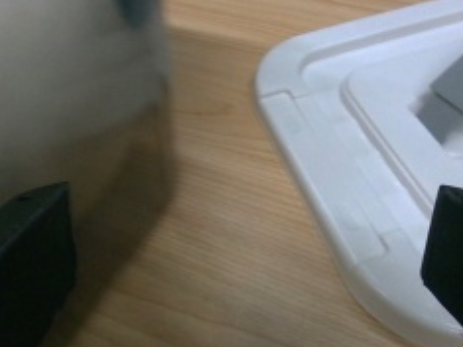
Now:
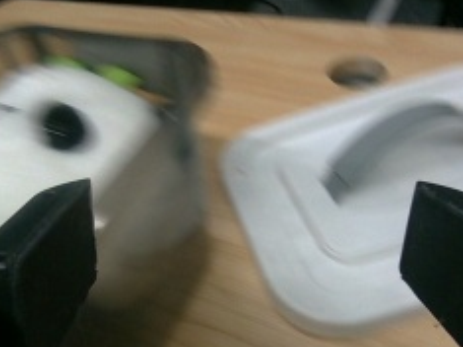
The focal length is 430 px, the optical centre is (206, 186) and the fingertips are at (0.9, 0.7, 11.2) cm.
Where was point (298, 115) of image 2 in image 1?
[364, 18]
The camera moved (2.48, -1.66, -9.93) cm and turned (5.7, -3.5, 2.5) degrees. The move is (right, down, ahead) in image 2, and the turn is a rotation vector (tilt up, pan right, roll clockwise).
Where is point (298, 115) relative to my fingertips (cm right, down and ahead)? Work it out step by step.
Same point in image 1: (364, 18)
Lens distortion: small
With the camera's turn undone = (364, 18) rotated by (-5.7, 3.5, -2.5) degrees = (382, 55)
Parallax in x = 382 − 298 = 84 px
Pixels from centre = 382 − 206 = 176 px
Depth = (focal length × move right − pixels from centre × move ahead) / parallax = (430 × 2.48 − 176 × (-9.93)) / 84 = (1066.4 − (-1747.68)) / 84 = 2814.08 / 84 = 33.5 cm
Right of the camera = (x − centre x) × depth / focal length = (298 − 206) × 33.5 / 430 = 7.2 cm
Down from the camera = (y − centre y) × depth / focal length = (115 − 186) × 33.5 / 430 = -5.5 cm
From the fingertips = (right, down, depth) − fingertips = (7.2, -5.5, 33.5) − (0.9, 0.7, 11.2) = (6.3, -6.2, 22.3) cm
Would the fingertips close on that exact spot? no
